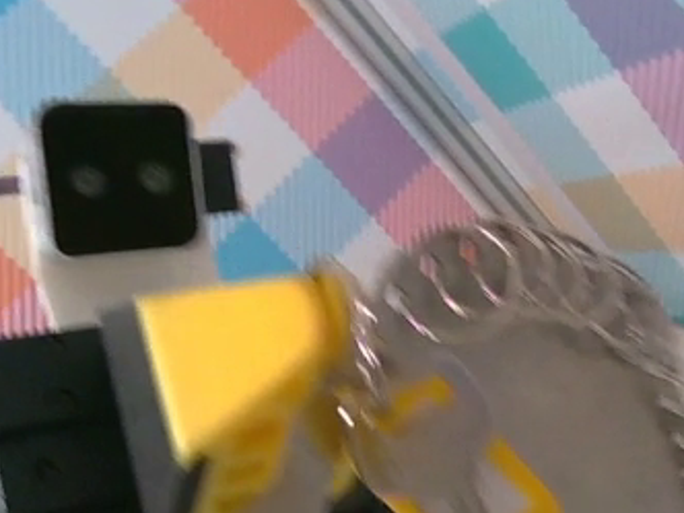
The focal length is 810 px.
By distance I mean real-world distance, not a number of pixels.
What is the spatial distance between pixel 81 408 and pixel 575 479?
11.7 cm

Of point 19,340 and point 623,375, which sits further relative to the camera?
point 19,340

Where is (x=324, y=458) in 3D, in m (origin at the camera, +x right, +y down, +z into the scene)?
(-0.003, 0.039, 0.155)

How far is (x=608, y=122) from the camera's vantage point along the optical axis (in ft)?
2.062

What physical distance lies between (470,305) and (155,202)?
112 mm

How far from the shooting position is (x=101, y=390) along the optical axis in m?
0.200

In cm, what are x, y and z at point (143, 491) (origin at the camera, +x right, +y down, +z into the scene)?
(-4.2, 5.0, 17.0)

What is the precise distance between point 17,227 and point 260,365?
2.053 ft

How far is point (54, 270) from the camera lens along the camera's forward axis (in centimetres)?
21.4

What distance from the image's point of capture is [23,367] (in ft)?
0.642

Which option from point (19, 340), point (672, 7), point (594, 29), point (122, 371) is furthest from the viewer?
point (594, 29)

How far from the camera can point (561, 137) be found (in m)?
0.693

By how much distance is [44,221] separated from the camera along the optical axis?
0.699 feet

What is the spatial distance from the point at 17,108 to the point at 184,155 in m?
0.545

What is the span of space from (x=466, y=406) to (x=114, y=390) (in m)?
0.099

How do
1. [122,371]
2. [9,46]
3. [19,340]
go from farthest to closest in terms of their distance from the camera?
1. [9,46]
2. [19,340]
3. [122,371]

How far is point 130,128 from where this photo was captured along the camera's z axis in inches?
8.83

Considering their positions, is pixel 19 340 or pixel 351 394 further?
pixel 19 340

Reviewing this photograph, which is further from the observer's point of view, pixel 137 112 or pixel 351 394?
pixel 137 112

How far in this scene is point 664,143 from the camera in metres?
0.594

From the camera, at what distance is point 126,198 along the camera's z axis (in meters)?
0.222

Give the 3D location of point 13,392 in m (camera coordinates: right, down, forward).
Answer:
(-0.077, 0.032, 0.192)

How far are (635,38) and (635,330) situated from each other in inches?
17.27
